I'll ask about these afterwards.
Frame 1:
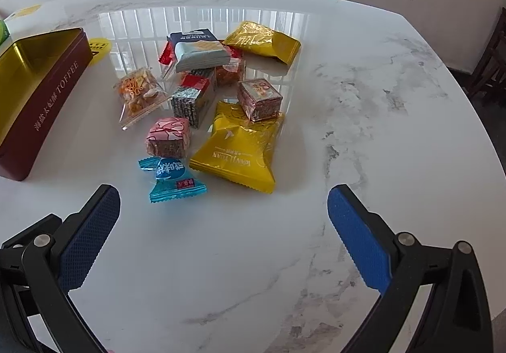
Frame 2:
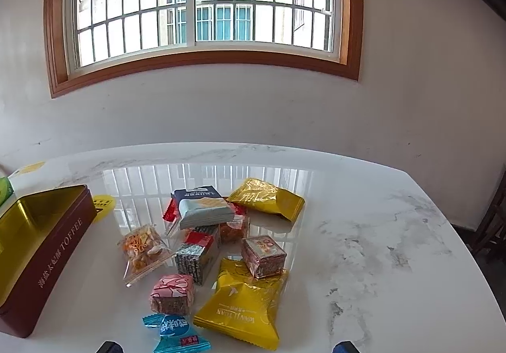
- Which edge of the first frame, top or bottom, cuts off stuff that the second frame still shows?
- Top
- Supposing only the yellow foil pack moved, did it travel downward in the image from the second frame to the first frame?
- No
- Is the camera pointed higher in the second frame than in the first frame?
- Yes
